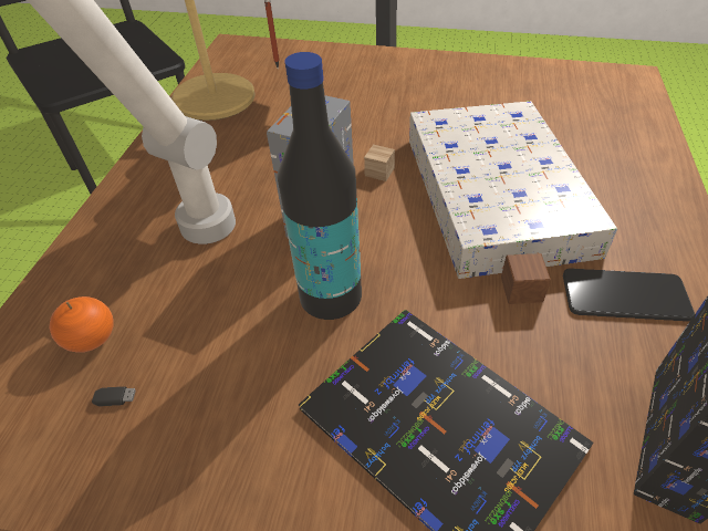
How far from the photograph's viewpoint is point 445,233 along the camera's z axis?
71.4 cm

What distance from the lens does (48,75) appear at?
1709mm

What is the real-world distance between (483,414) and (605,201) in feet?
1.327

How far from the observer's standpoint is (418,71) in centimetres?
103.5

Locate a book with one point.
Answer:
[446,431]

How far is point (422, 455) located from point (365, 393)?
3.41 inches

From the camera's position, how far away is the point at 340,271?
23.05 inches

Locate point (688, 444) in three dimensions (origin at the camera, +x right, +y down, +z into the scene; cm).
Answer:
(25.9, 13.9, 40.2)

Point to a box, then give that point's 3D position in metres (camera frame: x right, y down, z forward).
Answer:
[506,188], at (0.202, -0.102, 0.707)

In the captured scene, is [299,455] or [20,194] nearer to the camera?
[299,455]

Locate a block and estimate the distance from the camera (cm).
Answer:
(379,163), 79.3 cm

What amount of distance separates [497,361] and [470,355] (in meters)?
0.032

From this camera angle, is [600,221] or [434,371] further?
[600,221]

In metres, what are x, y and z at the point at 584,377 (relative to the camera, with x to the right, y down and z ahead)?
(0.251, 0.122, 0.572)

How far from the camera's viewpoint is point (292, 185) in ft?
1.663

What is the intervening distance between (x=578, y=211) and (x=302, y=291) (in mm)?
360

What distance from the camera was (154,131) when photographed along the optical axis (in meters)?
0.606

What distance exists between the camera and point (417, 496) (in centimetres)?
49.0

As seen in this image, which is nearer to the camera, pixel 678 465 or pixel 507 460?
pixel 678 465

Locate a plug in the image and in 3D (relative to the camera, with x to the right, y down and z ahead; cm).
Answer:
[113, 396], at (-24.7, 13.5, 57.8)

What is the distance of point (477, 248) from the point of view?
63.8 centimetres
